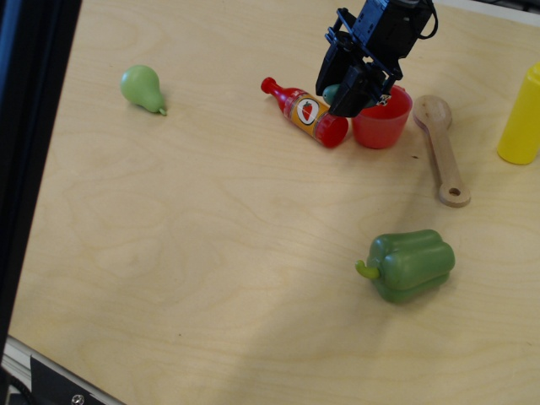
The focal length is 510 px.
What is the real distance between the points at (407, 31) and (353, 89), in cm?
6.2
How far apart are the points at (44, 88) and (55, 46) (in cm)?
1.3
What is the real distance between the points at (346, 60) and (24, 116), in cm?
33.8
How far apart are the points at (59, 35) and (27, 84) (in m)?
0.017
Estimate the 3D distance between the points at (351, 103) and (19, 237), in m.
0.330
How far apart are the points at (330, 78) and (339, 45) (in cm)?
3.3
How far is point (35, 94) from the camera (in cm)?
15.0
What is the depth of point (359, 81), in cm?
41.6
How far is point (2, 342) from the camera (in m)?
0.182
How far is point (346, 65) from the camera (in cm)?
45.7
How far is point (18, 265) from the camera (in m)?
0.173
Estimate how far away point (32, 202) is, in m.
0.166
